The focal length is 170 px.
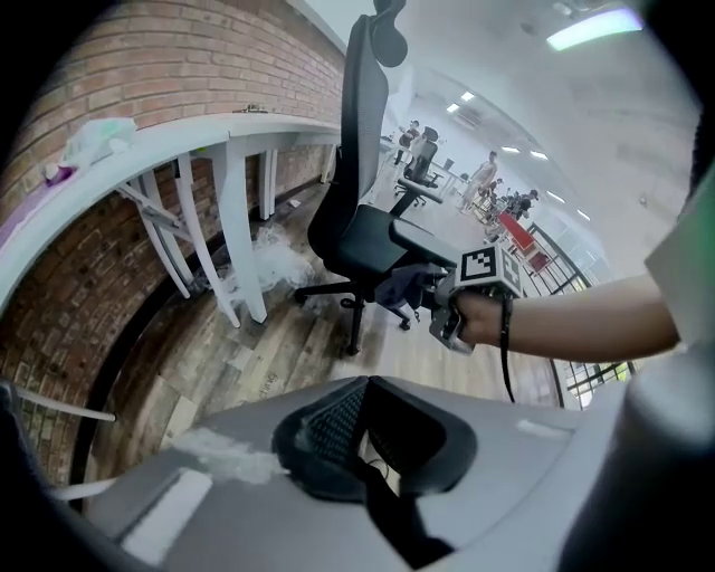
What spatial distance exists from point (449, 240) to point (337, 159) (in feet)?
7.285

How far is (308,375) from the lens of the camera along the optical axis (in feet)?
2.195

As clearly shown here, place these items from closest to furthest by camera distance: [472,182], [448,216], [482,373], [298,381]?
[298,381], [482,373], [448,216], [472,182]

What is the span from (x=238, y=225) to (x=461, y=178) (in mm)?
5550

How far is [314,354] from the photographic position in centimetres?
73.0

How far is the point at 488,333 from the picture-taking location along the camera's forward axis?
19.9 cm

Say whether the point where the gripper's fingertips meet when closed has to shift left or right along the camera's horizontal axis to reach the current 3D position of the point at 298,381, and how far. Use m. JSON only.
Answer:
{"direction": "left", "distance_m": 0.284}

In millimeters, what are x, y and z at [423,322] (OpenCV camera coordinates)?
(398, 184, 1080)

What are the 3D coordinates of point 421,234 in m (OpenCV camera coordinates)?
(0.129, -0.136, 0.355)

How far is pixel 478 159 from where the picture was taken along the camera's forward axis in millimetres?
3379

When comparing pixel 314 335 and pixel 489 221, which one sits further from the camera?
pixel 489 221

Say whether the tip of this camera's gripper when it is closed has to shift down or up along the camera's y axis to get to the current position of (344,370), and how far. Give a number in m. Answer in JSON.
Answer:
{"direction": "down", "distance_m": 0.297}

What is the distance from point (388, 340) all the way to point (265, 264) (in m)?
0.793

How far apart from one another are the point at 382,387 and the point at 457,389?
42.96 inches

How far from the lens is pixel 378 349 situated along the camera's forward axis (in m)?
0.859

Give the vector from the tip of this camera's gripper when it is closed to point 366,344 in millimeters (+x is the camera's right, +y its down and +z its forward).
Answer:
(7, 207, 743)

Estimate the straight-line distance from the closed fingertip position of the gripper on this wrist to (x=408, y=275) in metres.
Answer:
0.277

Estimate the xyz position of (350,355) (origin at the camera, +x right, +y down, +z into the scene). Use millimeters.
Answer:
(-67, 297, 786)

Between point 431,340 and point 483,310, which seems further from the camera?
point 431,340

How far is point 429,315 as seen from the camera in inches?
44.65

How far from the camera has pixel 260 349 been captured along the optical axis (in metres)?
0.653

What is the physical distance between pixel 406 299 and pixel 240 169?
1.509 feet

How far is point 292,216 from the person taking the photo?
4.156 feet

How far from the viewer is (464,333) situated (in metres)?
0.233

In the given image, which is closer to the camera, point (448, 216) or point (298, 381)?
point (298, 381)

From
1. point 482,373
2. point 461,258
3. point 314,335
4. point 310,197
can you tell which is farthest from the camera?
point 310,197

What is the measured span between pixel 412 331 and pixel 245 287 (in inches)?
35.59
